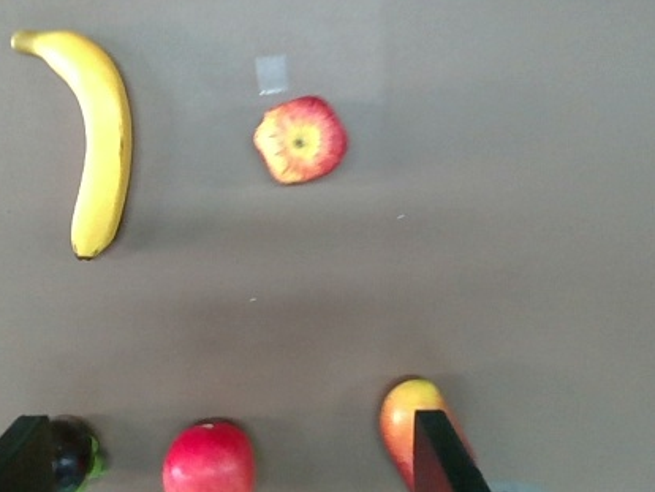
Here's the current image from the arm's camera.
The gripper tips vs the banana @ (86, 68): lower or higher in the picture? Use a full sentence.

The gripper tips are lower in the picture.

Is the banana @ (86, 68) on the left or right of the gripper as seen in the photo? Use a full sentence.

To reach the banana @ (86, 68), the hand has to go left.

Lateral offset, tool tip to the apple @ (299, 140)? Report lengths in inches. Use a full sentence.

Laterally, the apple @ (299, 140) lies away from the gripper tips by 1.1 inches right.

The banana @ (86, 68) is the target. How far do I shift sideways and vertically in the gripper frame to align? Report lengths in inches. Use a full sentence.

The sideways and vertical offset from the gripper's axis to the banana @ (86, 68) is 5.5 inches left and 5.2 inches up.

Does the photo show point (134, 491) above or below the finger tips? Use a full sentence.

Point (134, 491) appears below the finger tips in the photo.

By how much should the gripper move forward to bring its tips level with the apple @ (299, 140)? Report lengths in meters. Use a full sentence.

Along the gripper's pointing direction, the apple @ (299, 140) lies ahead of the fingertips by 0.302 meters.

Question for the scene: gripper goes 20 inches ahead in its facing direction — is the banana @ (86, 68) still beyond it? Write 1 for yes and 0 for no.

0

